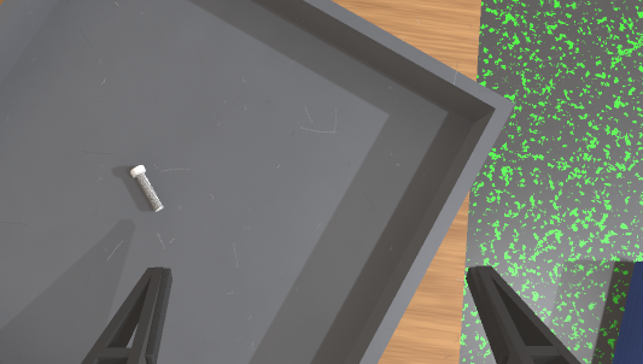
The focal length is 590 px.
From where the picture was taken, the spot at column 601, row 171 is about 35 centimetres away.
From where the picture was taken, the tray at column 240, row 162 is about 32 centimetres away.
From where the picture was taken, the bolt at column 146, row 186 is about 31 centimetres away.
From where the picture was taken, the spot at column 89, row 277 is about 30 centimetres away.
